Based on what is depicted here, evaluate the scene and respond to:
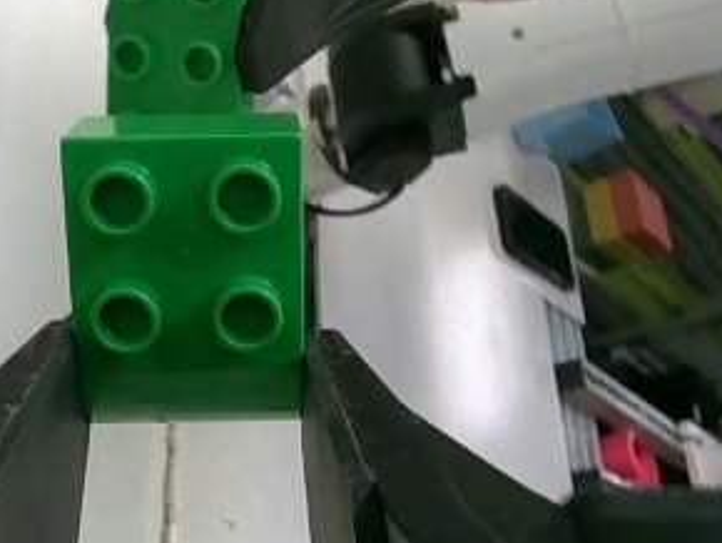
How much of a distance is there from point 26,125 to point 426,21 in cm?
21.9

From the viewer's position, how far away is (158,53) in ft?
0.642

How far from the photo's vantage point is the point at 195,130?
0.131 m

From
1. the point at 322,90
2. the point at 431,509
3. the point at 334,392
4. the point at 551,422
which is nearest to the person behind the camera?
the point at 431,509

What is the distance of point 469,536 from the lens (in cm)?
7.3

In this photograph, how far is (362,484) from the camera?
8.8 centimetres

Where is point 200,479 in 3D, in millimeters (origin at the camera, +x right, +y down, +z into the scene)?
(-85, 109, 510)

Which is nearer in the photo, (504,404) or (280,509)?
(280,509)

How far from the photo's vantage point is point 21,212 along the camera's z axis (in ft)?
1.524

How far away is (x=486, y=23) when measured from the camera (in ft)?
1.694

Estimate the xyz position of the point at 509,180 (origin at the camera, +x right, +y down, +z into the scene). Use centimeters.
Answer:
(15.1, -9.5, 103.4)

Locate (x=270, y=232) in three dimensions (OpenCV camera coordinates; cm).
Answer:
(-1.2, -0.5, 13.2)

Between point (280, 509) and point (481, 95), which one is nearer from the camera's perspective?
point (481, 95)

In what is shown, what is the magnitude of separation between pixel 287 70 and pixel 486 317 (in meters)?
0.694

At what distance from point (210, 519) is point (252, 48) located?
36.7 centimetres

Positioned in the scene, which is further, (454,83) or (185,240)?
(454,83)

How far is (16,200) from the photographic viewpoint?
1.521 ft

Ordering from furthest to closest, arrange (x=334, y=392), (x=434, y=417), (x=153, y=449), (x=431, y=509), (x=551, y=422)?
(x=551, y=422) > (x=434, y=417) > (x=153, y=449) > (x=334, y=392) > (x=431, y=509)

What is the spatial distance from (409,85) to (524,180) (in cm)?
57.4

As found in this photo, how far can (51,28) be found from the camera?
0.522 m

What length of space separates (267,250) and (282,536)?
448 millimetres

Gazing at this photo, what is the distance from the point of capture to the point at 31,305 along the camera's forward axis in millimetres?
452
